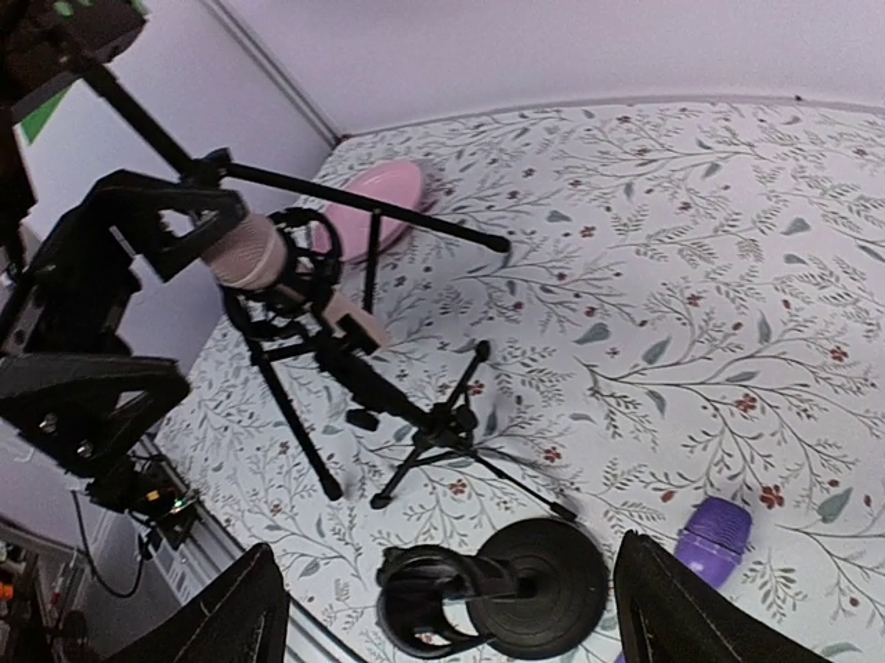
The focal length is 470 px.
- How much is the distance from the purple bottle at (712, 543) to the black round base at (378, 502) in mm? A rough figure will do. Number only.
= 288
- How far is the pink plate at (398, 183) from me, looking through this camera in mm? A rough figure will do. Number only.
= 687
